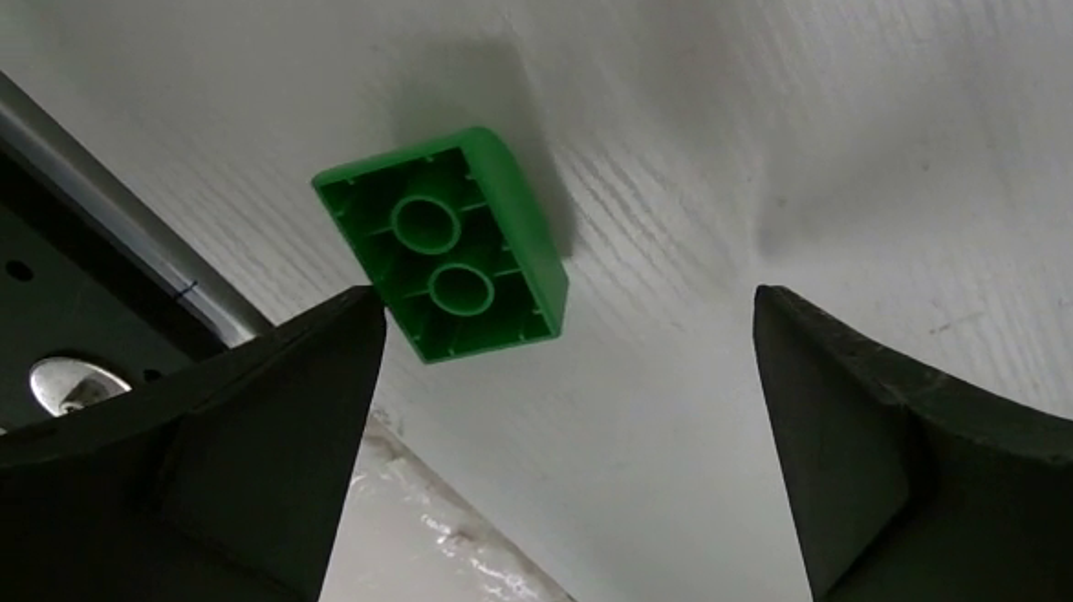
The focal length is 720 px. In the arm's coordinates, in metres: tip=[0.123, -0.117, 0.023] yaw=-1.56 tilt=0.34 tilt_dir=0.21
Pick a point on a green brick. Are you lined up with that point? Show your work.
Green brick: pixel (449, 253)
Going straight down, the gripper lands at: (563, 300)
Error right in the picture ≈ -0.022 m
Error up in the picture ≈ 0.013 m
Picture right, in the arm's axes = (cos(yaw), sin(yaw)) = (cos(-1.56), sin(-1.56)) = (0.011, -1.000)
Picture up, in the arm's axes = (-sin(yaw), cos(yaw)) = (1.000, 0.011)
Move = error right · picture right + error up · picture up = -0.022 · (0.011, -1.000) + 0.013 · (1.000, 0.011) = (0.013, 0.022) m
New position = tip + move = (0.123, -0.117) + (0.013, 0.022) = (0.136, -0.095) m
Distance to move = √(0.013² + 0.022²) = 0.026 m
Lined up (within 0.02 m)? 0.026 ≥ 0.02, so no
